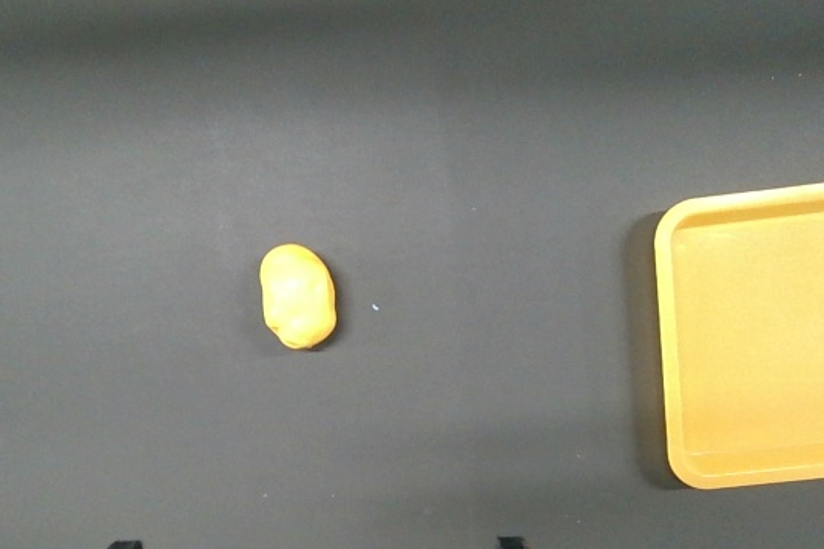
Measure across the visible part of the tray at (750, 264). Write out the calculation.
Physical size ≈ 26.1 cm
Edge pixels: (750, 193), (767, 481)
Apparent size = sqrt((767 - 750)^2 + (481 - 193)^2) = 289 px
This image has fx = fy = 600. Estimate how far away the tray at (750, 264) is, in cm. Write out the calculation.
Depth = focal length * physical size / apparent size = 600 * 26.1 / 289 = 54.2 cm
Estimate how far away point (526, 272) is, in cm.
55.9
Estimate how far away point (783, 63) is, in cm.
53.2
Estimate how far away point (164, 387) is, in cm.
58.4
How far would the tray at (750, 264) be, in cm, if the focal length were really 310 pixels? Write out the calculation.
Depth = focal length * physical size / apparent size = 310 * 26.1 / 289 = 28.0 cm
